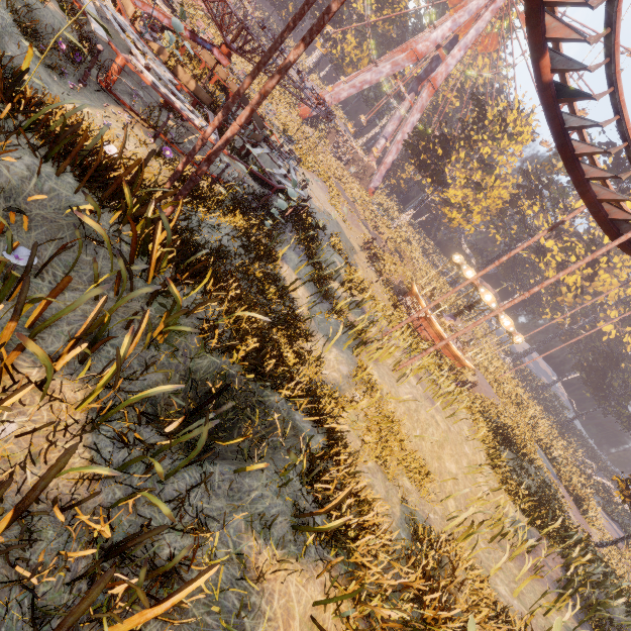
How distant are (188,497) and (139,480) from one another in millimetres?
553

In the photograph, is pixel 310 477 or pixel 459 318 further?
pixel 459 318

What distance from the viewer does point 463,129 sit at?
128ft

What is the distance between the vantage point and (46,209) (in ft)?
13.4

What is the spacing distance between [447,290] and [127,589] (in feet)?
163

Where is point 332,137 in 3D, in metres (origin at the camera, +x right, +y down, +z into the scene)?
(2.48, -25.91, 47.22)

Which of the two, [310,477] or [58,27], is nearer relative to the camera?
[310,477]

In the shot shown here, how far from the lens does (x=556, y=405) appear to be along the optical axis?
70493 millimetres

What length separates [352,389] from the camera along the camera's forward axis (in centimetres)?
1009

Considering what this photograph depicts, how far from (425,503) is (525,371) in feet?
246

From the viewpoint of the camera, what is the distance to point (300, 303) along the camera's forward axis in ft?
36.4

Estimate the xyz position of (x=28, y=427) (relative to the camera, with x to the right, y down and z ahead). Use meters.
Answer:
(-2.52, 0.99, 2.83)

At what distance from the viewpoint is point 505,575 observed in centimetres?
940

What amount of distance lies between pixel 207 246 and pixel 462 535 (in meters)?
10.2

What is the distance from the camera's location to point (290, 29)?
6665mm

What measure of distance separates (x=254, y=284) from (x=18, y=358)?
249 inches

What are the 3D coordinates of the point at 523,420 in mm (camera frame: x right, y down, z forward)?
(17209, 8690, 26799)

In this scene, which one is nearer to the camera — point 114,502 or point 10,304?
point 114,502

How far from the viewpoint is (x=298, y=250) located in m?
13.6

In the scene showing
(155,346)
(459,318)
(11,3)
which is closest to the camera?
(155,346)

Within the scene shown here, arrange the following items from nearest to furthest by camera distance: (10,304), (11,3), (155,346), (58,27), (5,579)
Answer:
(5,579)
(10,304)
(155,346)
(11,3)
(58,27)

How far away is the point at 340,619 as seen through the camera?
339 centimetres

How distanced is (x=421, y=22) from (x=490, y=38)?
4088 centimetres
